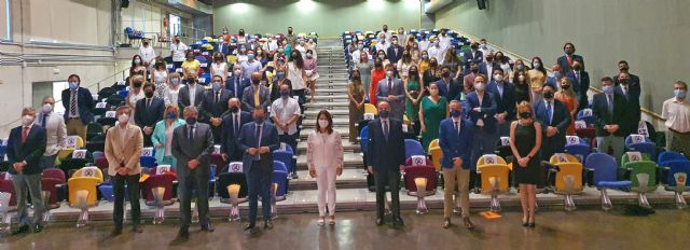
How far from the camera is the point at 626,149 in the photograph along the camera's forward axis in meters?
10.1

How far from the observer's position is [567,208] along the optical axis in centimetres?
882

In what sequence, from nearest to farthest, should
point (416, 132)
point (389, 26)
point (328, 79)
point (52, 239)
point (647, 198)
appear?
point (52, 239) → point (647, 198) → point (416, 132) → point (328, 79) → point (389, 26)

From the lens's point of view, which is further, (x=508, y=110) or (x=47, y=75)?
(x=47, y=75)

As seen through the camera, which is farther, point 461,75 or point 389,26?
point 389,26

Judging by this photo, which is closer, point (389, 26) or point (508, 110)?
point (508, 110)

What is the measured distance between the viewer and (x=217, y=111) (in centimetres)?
1041

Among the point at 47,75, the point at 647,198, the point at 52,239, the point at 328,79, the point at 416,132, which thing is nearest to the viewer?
the point at 52,239

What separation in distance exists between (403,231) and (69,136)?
22.5ft

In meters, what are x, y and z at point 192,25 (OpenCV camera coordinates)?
(-9.65, -6.31, 35.00)

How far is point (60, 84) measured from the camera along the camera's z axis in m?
17.1

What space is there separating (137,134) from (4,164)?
344 centimetres

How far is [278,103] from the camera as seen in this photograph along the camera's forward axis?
1035 cm

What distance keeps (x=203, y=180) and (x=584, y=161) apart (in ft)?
20.9

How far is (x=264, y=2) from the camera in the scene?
35.7m

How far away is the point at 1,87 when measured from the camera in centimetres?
1349

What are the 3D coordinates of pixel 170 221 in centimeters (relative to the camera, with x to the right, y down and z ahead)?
(-272, 151, 864)

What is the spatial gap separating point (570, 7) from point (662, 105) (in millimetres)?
4695

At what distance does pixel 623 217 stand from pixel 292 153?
5.51 m

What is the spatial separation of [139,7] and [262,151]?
19.3 m

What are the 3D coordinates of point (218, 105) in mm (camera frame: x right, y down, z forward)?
(-2386, -376, 10422)

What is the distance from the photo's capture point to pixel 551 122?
916cm

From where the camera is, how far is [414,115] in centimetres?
1180
